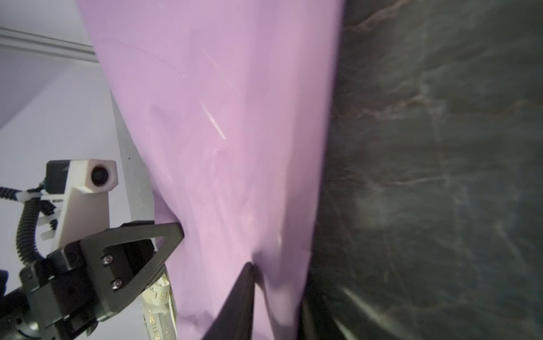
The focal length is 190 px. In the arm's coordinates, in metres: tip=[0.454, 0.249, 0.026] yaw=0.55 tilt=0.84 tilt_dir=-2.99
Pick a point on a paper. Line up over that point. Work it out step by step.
Paper: pixel (219, 72)
Spot straight below the gripper: (286, 262)
Gap right in the picture ≈ -0.007 m
Gap up in the picture ≈ 0.085 m
Picture right, in the arm's axes = (cos(yaw), sin(yaw)) = (cos(0.55), sin(0.55)) = (0.853, 0.523)
Picture up, in the arm's axes = (-sin(yaw), cos(yaw)) = (-0.523, 0.853)
Move = gap right × picture right + gap up × picture up = -0.007 × (0.853, 0.523) + 0.085 × (-0.523, 0.853) = (-0.050, 0.069) m
New position = tip + move = (0.454, 0.249) + (-0.050, 0.069) = (0.404, 0.318) m
Distance to move = √((-0.050)² + 0.069²) = 0.085 m
Lined up before moving (within 0.02 m)? 0.085 ≥ 0.02, so no
